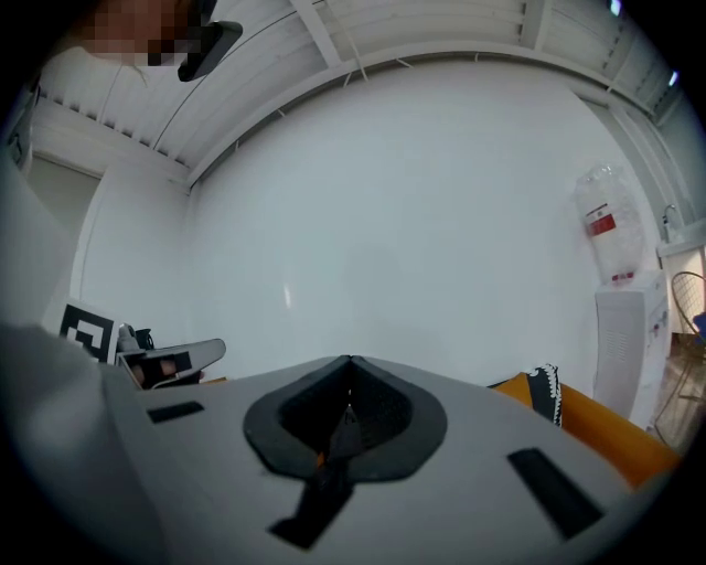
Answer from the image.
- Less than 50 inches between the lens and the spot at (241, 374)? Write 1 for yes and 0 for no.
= 1
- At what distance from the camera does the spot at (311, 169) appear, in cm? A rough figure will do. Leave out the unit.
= 82
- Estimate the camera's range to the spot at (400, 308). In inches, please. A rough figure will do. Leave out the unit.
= 24
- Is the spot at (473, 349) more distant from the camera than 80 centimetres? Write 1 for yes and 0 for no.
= 0
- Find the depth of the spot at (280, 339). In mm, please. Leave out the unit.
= 758
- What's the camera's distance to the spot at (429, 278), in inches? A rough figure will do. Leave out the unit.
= 23
